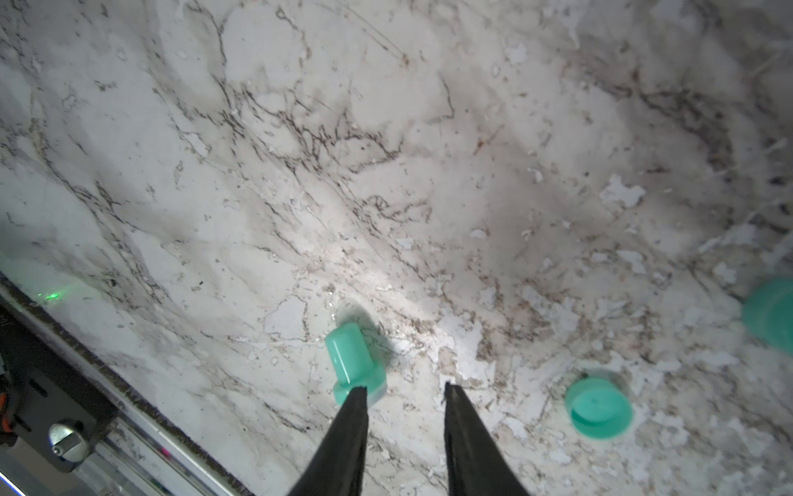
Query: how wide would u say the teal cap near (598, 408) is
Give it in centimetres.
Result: 2.6
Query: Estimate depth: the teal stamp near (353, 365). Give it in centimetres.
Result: 13.1
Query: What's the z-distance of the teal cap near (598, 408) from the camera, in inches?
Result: 5.1
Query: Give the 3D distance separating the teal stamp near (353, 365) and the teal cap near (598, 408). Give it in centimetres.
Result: 11.6
